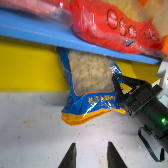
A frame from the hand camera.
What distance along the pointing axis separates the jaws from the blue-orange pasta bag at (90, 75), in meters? 0.125
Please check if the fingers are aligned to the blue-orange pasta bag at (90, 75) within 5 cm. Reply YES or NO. YES
